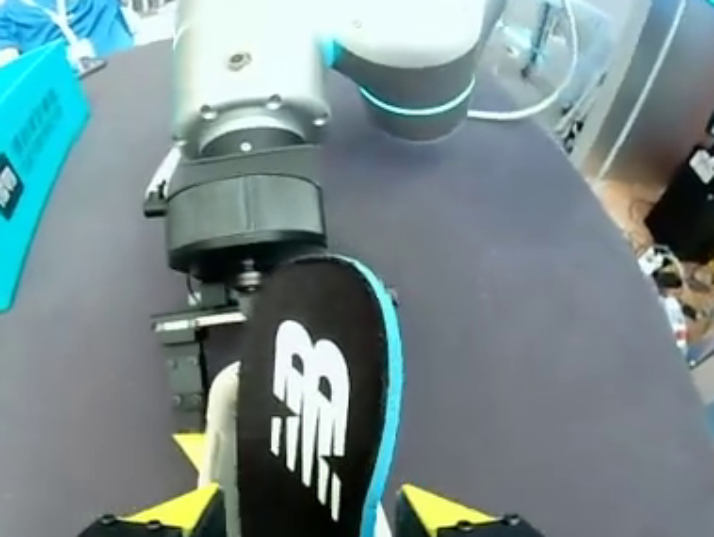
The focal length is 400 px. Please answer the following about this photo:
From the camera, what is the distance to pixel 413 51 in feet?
0.736

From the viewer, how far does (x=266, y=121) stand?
0.196 metres

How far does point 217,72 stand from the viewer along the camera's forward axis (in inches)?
7.34

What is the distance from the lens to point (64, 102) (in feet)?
1.299

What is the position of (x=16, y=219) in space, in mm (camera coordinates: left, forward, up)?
(332, 289, 67)

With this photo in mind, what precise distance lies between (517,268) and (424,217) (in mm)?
95

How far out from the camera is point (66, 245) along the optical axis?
0.316m

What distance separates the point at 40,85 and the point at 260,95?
377 millimetres

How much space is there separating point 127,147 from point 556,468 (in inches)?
21.24

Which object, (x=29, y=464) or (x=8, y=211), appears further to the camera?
(x=8, y=211)

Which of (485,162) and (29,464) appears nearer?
(29,464)

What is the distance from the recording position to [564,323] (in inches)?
12.06

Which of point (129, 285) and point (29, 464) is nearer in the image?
point (29, 464)

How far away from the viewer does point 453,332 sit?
0.953 ft

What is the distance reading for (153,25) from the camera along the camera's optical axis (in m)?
1.667

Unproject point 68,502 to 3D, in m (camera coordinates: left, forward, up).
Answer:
(0.194, 0.182, -0.151)

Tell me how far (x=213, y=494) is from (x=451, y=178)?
374 mm

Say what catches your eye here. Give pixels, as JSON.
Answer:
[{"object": "insole", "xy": [306, 441]}]
